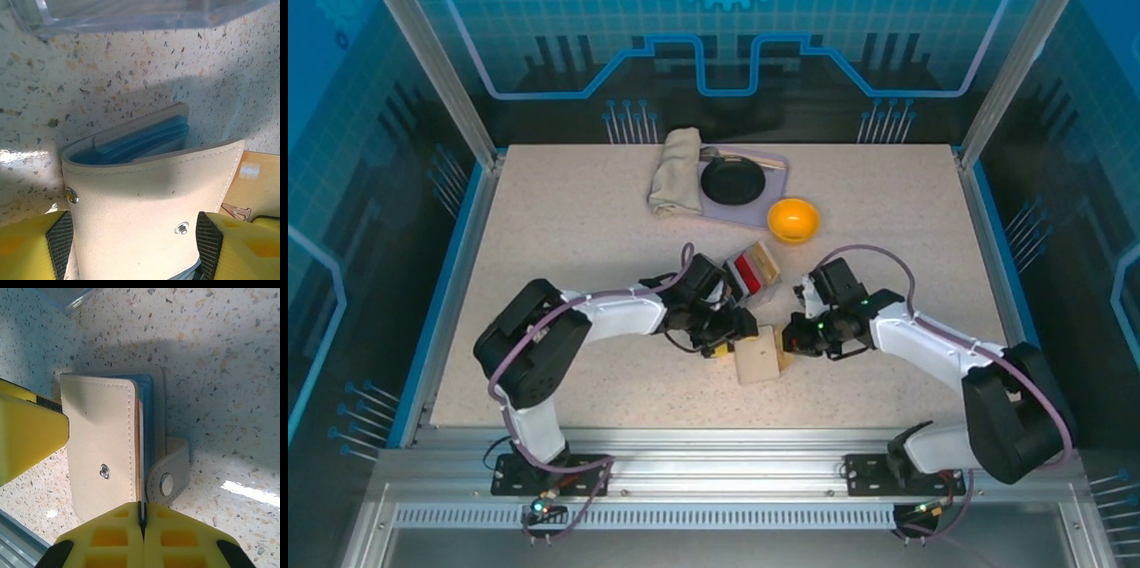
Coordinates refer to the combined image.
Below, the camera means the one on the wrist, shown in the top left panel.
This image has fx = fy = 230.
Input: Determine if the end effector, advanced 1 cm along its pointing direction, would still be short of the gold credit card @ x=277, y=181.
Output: yep
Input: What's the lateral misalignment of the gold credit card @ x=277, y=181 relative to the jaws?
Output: 7.0 cm right
